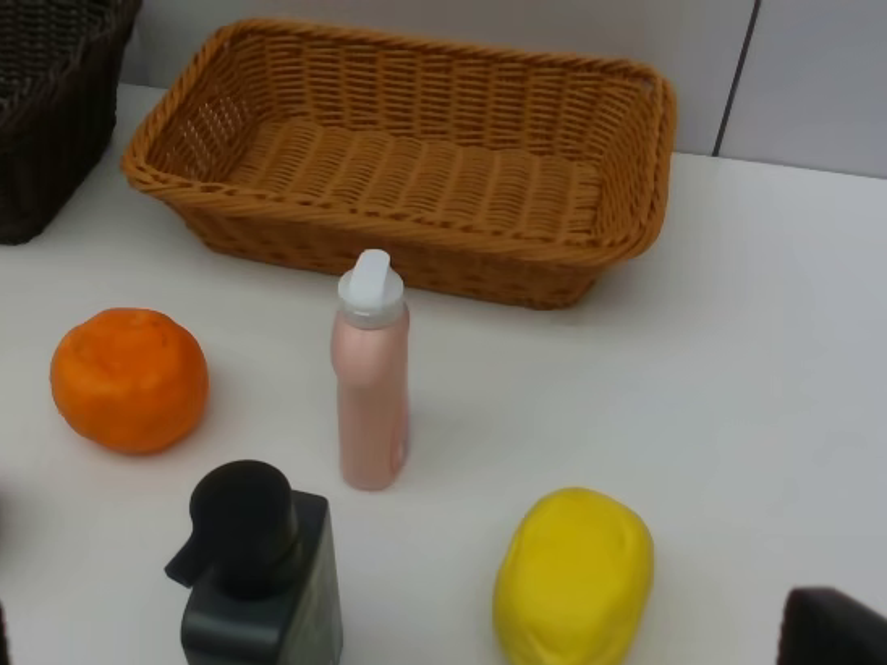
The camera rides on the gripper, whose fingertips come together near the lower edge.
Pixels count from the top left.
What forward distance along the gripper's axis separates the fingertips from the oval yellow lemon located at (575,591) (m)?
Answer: Roughly 0.214 meters
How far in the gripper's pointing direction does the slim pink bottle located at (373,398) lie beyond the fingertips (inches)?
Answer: Roughly 11.4 inches
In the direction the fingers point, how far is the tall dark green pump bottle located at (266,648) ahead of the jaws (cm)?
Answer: Roughly 15.2 centimeters
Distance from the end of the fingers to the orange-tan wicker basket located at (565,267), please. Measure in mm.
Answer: Roughly 407 millimeters
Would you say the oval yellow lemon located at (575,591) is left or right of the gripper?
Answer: Right
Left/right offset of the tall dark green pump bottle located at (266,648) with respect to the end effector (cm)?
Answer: Left by 3.6 centimeters
